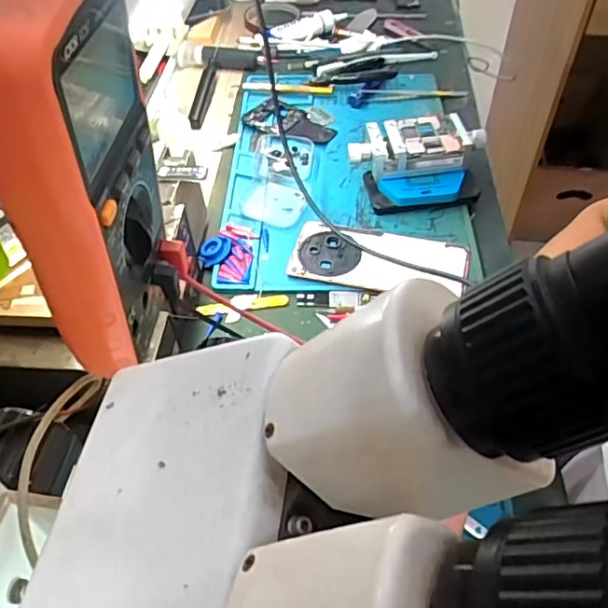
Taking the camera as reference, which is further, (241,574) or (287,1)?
(287,1)

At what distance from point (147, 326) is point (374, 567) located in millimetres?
233

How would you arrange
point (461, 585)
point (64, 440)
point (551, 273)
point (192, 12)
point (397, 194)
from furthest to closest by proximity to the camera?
point (192, 12), point (397, 194), point (64, 440), point (551, 273), point (461, 585)

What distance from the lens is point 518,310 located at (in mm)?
118

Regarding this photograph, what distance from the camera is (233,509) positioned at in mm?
135

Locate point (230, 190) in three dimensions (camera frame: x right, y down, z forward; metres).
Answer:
(-0.078, -0.121, 0.603)

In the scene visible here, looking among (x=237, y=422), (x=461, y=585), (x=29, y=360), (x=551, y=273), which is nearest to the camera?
(x=461, y=585)

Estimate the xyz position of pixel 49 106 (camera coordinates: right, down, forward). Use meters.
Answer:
(-0.080, -0.062, 0.178)

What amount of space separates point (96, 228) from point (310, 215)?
1.178ft

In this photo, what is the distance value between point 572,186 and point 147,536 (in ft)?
4.80

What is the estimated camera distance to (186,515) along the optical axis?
14.0cm

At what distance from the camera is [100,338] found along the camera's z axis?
0.27m

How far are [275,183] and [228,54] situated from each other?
0.916 ft

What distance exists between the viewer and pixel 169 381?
17.7cm

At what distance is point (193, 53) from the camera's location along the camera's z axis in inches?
30.88

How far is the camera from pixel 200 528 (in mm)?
136

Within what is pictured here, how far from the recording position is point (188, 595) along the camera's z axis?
12.6cm

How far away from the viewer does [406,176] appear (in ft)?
1.86

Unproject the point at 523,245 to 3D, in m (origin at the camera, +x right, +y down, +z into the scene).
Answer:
(0.601, -0.160, 1.551)

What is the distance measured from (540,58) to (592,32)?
0.422ft

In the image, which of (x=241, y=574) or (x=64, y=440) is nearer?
(x=241, y=574)

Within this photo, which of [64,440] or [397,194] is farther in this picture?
[397,194]

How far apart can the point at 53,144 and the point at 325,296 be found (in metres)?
0.34
